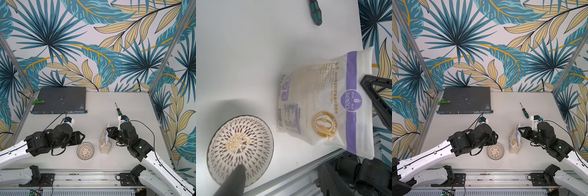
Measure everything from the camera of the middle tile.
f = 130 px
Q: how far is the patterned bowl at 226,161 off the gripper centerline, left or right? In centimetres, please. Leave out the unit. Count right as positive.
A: -10.5
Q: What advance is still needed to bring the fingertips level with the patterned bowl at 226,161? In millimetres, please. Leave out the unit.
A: 107
